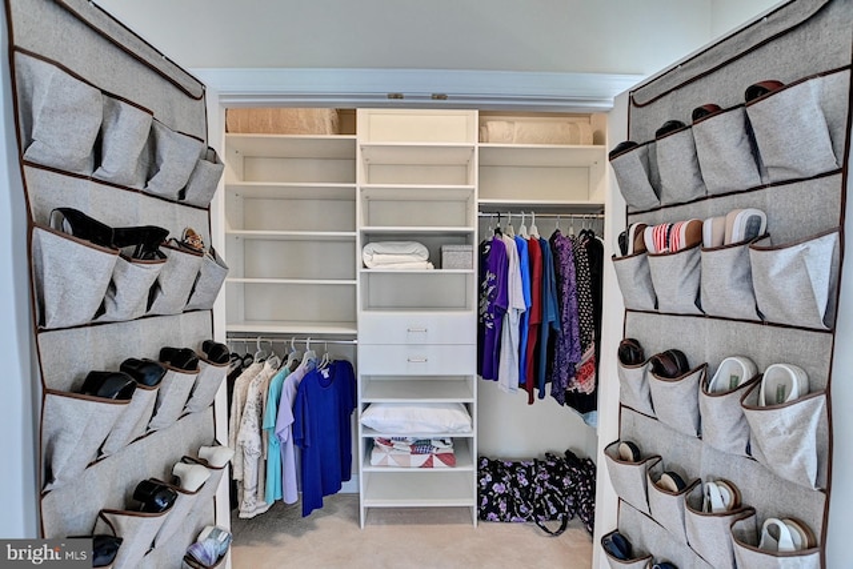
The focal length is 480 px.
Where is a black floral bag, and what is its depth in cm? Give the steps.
Position in the image: (537, 491)
Edges: (480, 489), (595, 492)
Span in pixels = √((595 - 480)² + (492 - 489)²) = 115 px
Physical span ≈ 61.7 cm
Depth = focal length × physical span / span in pixels = 480 × 61.7 / 115 = 257.5 cm
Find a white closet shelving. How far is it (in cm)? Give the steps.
Position in the image: (417, 301)
Edges: (417, 113), (417, 505)
Span in pixels = 505 - 113 = 392 px
Physical span ≈ 214.0 cm
Depth = focal length × physical span / span in pixels = 480 × 214.0 / 392 = 262.0 cm
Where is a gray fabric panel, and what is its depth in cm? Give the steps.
Position in the image: (775, 203)
Edges: (628, 216), (839, 203)
Span in pixels = √((839 - 628)² + (216 - 203)²) = 211 px
Physical span ≈ 49.0 cm
Depth = focal length × physical span / span in pixels = 480 × 49.0 / 211 = 111.5 cm
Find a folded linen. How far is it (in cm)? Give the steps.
Position in the image: (393, 253)
Edges: (361, 255), (428, 252)
Span in pixels = √((428 - 361)² + (255 - 252)²) = 67 px
Physical span ≈ 34.8 cm
Depth = focal length × physical span / span in pixels = 480 × 34.8 / 67 = 249.3 cm
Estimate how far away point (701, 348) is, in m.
1.304
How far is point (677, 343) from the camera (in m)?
1.362
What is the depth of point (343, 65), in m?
1.600
